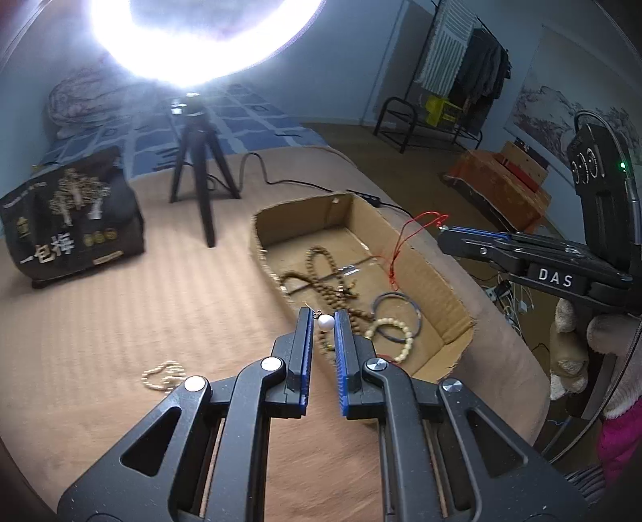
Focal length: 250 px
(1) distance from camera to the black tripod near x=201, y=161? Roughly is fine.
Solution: Somewhere near 27 cm.
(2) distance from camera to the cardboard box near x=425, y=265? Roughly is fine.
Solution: Somewhere near 29 cm.
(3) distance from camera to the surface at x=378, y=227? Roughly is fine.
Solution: Somewhere near 34 cm.
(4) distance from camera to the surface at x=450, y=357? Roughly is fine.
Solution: Somewhere near 22 cm.
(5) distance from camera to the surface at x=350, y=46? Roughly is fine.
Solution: Somewhere near 133 cm.
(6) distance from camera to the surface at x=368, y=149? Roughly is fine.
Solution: Somewhere near 157 cm.
